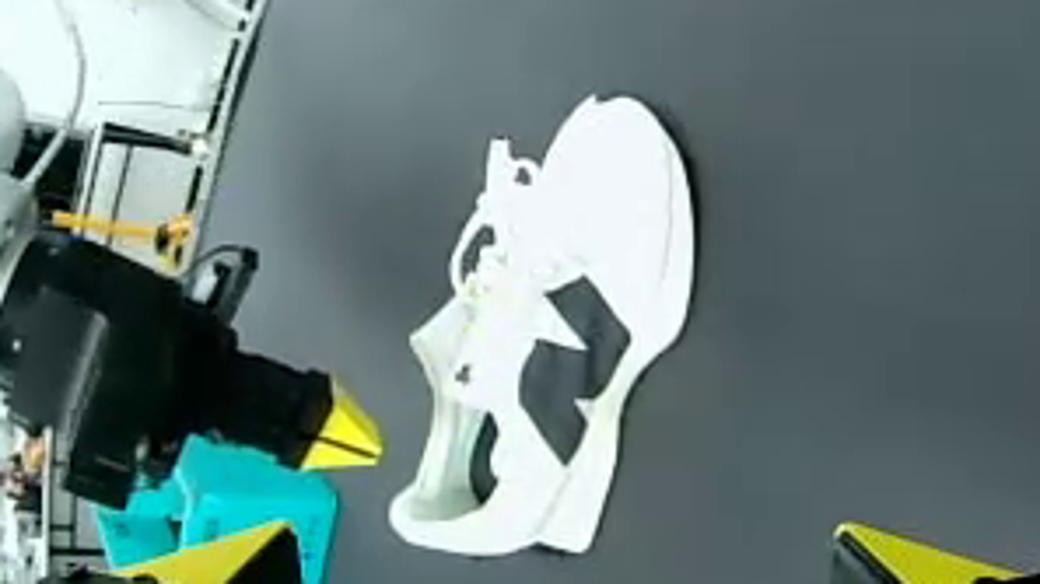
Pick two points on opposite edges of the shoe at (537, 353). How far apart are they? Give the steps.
Actual size ≈ 29.9 cm
Edge pixels: (453, 553), (643, 102)
Apparent size = sqrt((643 - 453)^2 + (553 - 102)^2) = 489 px
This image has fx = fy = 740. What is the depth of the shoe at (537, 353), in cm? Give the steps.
Distance = focal length * actual size / apparent size = 740 * 29.9 / 489 = 45.2 cm
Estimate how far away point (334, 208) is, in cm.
75.3
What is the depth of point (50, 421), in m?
0.245
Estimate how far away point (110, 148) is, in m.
2.773
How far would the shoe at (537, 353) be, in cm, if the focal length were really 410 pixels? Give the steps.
Distance = focal length * actual size / apparent size = 410 * 29.9 / 489 = 25.1 cm
